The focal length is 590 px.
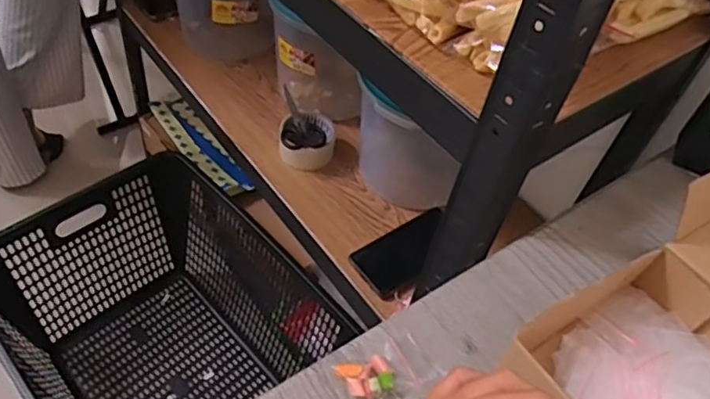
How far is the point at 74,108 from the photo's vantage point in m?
1.668

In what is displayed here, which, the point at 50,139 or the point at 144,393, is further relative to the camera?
the point at 50,139

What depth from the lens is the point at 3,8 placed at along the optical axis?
1337 mm

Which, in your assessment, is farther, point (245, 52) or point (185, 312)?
point (185, 312)

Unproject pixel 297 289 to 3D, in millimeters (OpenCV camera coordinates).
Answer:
(-115, 179, 1155)

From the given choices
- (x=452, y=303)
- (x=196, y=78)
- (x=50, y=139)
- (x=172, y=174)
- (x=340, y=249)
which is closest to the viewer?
(x=452, y=303)

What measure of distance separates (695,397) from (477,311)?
0.492ft

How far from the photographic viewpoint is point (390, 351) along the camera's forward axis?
1.375ft

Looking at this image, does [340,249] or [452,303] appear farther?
[340,249]

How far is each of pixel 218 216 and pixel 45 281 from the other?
358 millimetres

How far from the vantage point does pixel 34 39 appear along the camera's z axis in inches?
56.46

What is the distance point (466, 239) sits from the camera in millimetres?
531

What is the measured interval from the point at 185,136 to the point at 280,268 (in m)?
0.417

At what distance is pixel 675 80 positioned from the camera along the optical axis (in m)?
0.625

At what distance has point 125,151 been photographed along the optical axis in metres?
1.800

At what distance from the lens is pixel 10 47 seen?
1397 mm

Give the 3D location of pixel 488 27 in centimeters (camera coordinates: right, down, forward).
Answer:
(10.6, -13.8, 47.4)

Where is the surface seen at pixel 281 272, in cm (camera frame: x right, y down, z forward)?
(-14.8, 14.7, 117.3)

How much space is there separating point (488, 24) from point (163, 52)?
32.99 inches

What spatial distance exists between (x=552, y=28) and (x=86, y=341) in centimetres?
119.3

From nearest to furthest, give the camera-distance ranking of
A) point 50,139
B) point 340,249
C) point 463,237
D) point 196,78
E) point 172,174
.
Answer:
point 463,237
point 340,249
point 196,78
point 172,174
point 50,139

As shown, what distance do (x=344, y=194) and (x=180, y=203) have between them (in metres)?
0.493

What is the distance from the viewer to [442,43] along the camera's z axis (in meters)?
0.514
